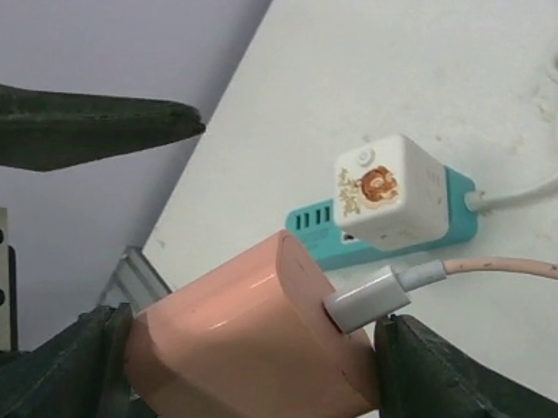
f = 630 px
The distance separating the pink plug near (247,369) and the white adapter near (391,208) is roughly 0.27 meters.
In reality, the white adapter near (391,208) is 0.08 meters wide.
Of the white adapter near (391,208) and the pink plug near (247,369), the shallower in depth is the pink plug.
